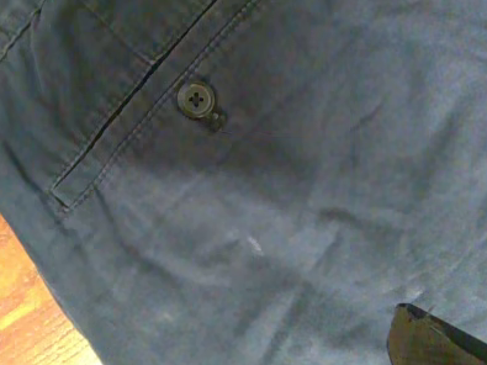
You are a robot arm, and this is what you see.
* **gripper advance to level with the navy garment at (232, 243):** 7.1 cm
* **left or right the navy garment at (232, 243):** Right
